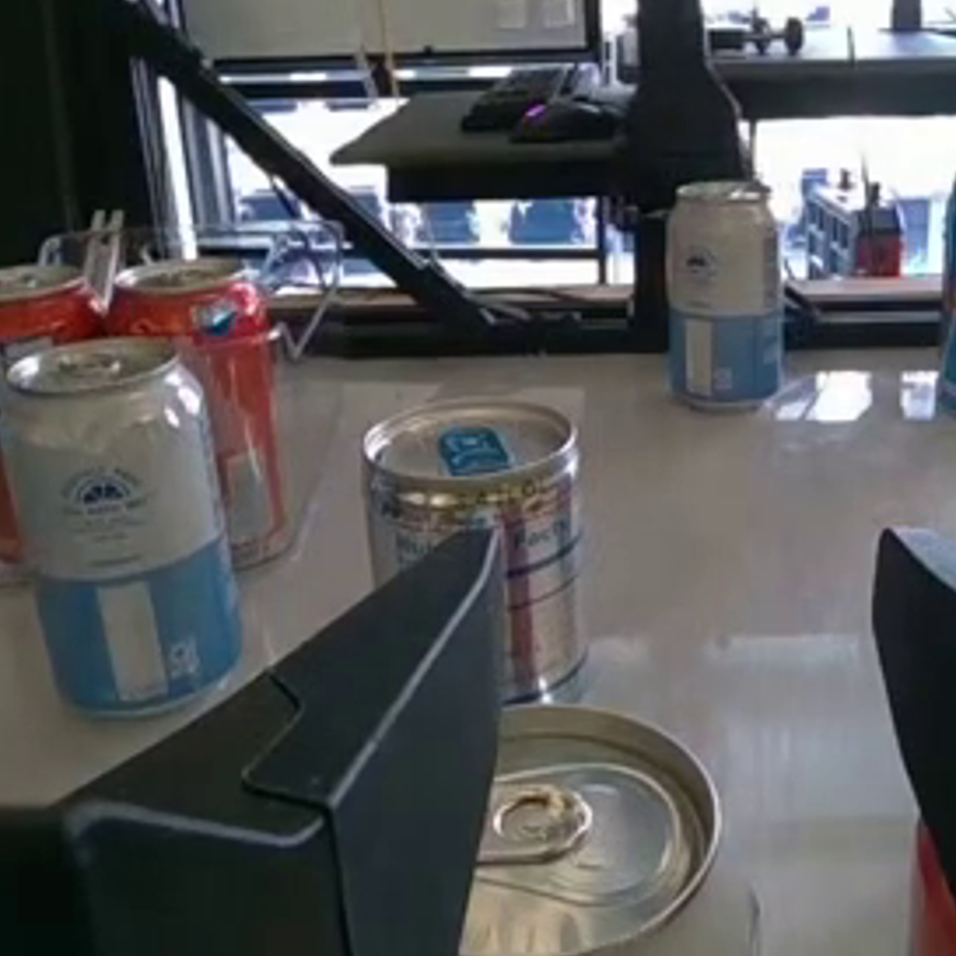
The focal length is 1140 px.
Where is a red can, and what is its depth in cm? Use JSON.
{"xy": [194, 302], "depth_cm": 44.4}
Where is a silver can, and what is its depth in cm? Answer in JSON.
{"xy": [106, 425], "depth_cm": 35.8}
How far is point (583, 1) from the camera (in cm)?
315.4
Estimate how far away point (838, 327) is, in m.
0.768
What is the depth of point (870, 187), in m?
3.395
